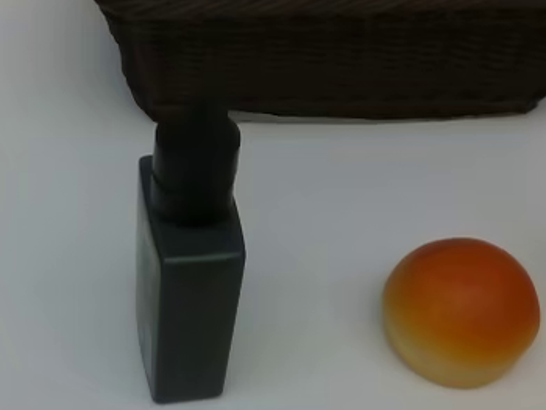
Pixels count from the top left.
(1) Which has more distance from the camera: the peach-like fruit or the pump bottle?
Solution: the peach-like fruit
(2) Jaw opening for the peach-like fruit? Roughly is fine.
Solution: 65 millimetres
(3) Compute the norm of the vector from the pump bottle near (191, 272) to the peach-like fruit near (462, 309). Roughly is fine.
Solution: 139 millimetres
